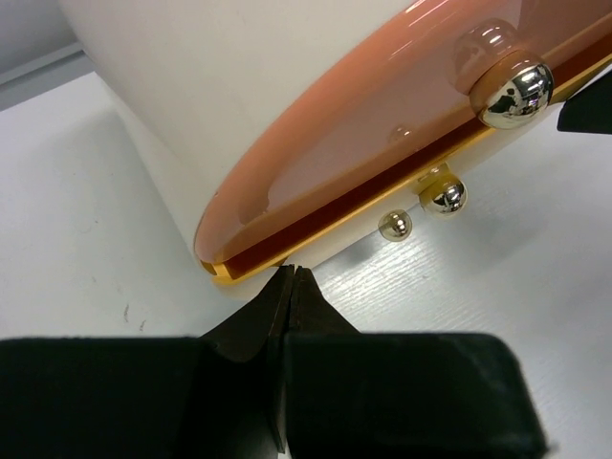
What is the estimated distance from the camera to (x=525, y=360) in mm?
301

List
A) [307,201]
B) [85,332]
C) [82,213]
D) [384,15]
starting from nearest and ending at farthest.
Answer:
[384,15]
[307,201]
[85,332]
[82,213]

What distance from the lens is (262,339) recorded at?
7.8 cm

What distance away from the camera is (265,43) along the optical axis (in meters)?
0.093

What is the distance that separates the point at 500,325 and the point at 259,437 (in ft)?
0.959

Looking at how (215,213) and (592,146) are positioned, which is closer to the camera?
(215,213)

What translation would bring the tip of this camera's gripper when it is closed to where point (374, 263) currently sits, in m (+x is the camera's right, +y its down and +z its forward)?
(0.061, 0.010, 0.166)

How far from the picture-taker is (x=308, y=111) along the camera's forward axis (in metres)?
0.089

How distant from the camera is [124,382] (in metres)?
0.032

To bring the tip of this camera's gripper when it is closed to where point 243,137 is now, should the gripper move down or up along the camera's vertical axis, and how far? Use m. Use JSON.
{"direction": "up", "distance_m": 0.043}

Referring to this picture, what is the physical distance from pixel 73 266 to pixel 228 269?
23.5cm

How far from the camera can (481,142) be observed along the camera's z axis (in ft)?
0.536

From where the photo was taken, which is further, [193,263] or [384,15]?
[193,263]

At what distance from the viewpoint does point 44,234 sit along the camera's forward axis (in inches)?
12.14

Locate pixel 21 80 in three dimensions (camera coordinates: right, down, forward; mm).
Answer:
(-265, -137, 341)

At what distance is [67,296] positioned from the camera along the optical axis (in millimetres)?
298

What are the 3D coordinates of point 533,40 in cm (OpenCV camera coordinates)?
(6.7, -5.7, 11.2)

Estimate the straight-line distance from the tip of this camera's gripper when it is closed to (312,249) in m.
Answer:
0.017

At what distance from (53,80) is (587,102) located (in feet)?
1.357

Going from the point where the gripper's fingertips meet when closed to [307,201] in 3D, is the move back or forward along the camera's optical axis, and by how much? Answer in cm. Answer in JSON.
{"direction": "back", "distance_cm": 2.1}

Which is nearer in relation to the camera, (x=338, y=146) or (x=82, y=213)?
(x=338, y=146)

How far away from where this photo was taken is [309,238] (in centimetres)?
14.0

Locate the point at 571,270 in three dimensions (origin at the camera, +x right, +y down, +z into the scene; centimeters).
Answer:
(22.5, 3.5, 31.9)

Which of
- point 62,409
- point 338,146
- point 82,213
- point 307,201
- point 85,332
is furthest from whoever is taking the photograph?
point 82,213

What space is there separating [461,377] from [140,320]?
309mm

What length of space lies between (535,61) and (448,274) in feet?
0.753

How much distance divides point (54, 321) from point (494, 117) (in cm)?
33.2
